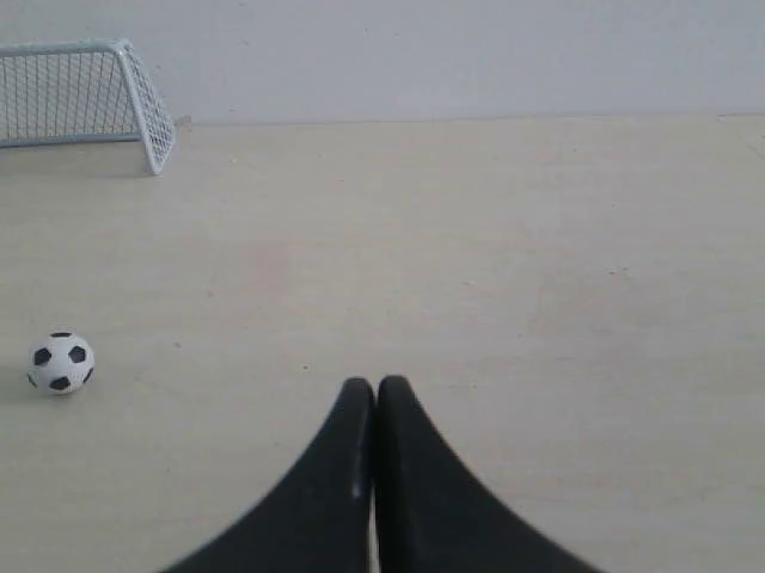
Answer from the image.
[request] After a 50 cm push forward along its pointing axis, is the end effector still shy of the soccer ball?
[reply] no
[request] Test item: indicate whether the soccer ball is located left or right of the gripper.
[reply] left
